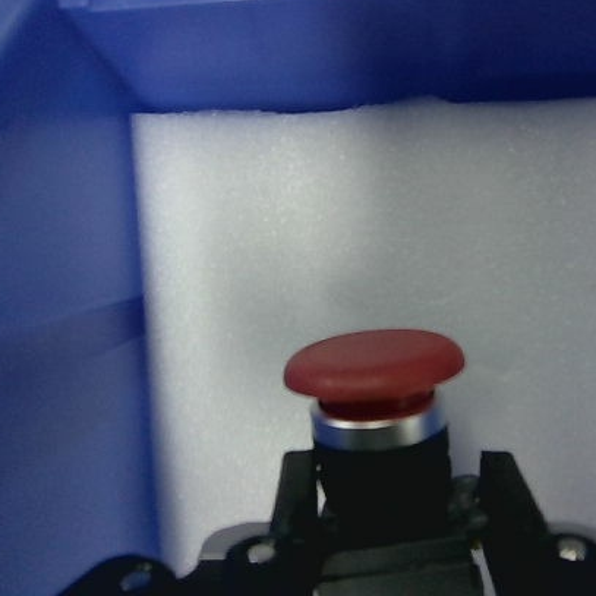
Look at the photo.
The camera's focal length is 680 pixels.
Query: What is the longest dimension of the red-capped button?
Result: That's around 0.039 m.
